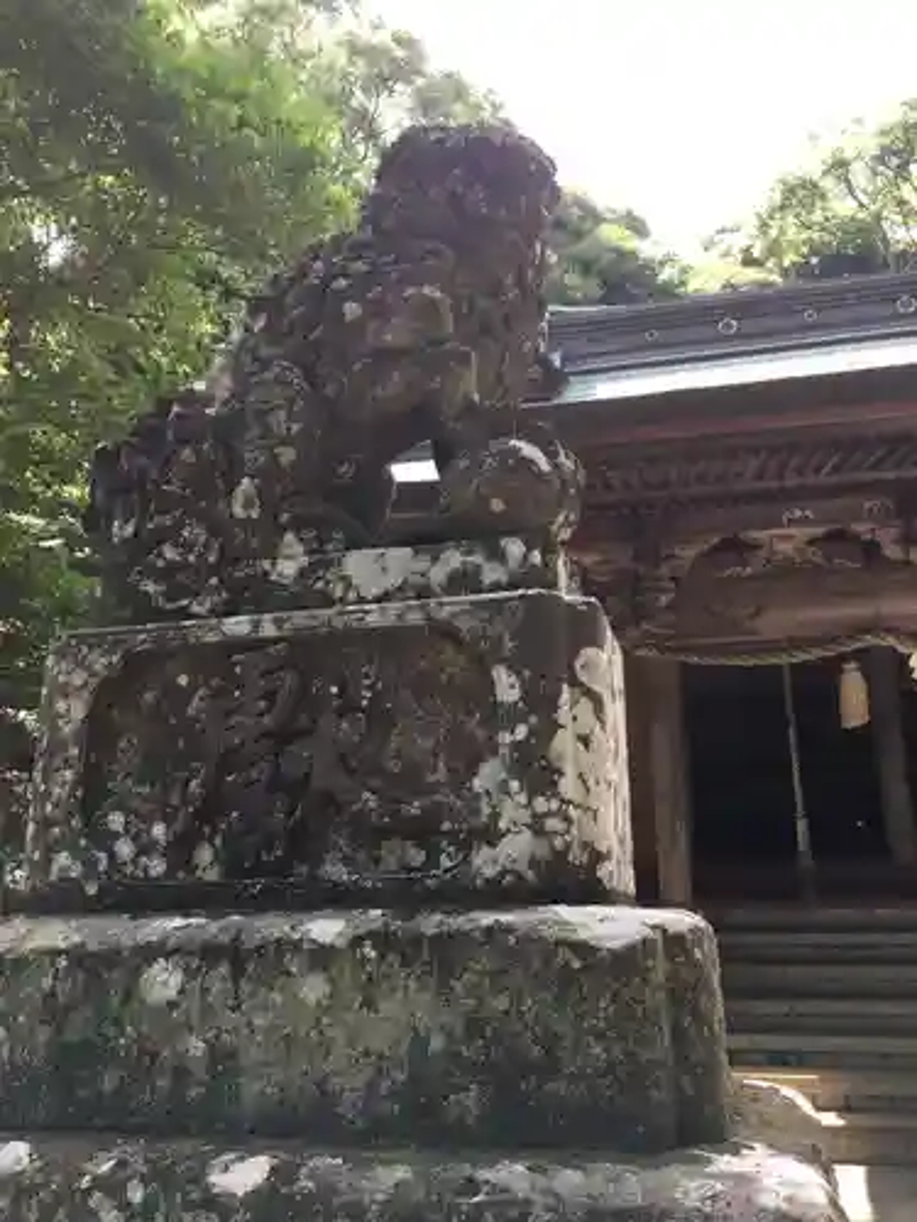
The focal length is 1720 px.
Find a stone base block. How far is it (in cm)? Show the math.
Location: (338, 758)
Opposite edges: (35, 788), (622, 739)
Size in pixels = √((622 - 35)² + (788 - 739)²) = 589 px
Physical size ≈ 86.5 cm
Distance from the camera = focal length × physical size / size in pixels = 1720 × 86.5 / 589 = 252.6 cm
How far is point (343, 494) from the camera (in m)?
2.68
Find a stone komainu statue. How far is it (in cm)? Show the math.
Location: (353, 392)
Opposite edges: (113, 612), (553, 201)
Size in pixels = √((553 - 113)² + (612 - 201)²) = 602 px
Physical size ≈ 93.6 cm
Distance from the camera = focal length × physical size / size in pixels = 1720 × 93.6 / 602 = 267.4 cm
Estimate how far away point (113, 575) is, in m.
2.67
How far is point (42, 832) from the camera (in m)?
2.56
